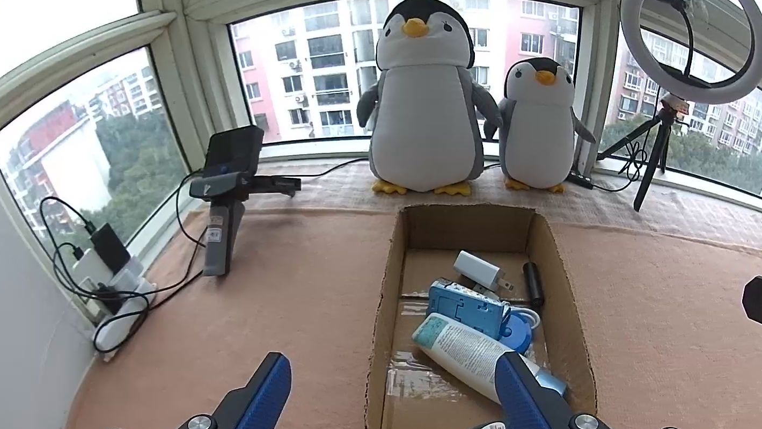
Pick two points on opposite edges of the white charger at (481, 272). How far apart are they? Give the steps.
Real size ≈ 6.7 cm
Opposite edges: (456, 259), (513, 288)
Size in pixels = √((513 - 456)² + (288 - 259)²) = 64 px
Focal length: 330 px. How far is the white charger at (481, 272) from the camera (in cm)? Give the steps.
Depth = focal length · real size / size in pixels = 330 · 6.7 / 64 = 34.5 cm
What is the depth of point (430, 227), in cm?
38.4
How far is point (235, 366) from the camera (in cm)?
30.3
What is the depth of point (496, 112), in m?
0.435
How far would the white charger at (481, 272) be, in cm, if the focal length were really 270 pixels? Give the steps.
Depth = focal length · real size / size in pixels = 270 · 6.7 / 64 = 28.3 cm
